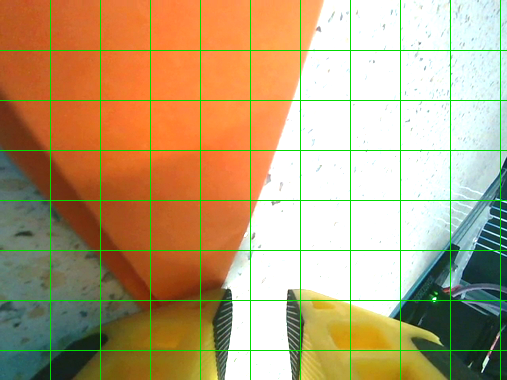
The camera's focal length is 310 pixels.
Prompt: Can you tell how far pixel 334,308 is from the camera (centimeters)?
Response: Approximately 7.4 centimetres

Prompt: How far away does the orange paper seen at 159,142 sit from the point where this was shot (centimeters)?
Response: Approximately 5.9 centimetres

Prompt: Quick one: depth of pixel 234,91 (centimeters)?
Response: Approximately 6.6 centimetres

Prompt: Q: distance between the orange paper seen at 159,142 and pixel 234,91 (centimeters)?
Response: Approximately 2.0 centimetres

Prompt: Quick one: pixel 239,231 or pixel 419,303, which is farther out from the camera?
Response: Pixel 419,303

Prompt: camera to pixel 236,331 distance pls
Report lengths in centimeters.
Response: Approximately 10.9 centimetres

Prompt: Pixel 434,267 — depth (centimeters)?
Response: Approximately 37.4 centimetres

